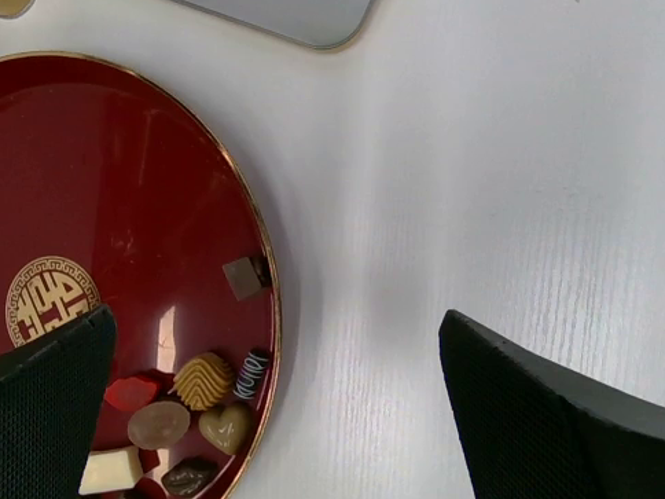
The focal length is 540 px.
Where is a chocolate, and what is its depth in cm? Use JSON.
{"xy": [193, 473], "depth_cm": 29.2}
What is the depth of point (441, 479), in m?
0.27
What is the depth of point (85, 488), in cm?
30.1
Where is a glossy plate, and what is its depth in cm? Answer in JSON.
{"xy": [50, 184], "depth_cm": 32.7}
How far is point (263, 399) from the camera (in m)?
0.28
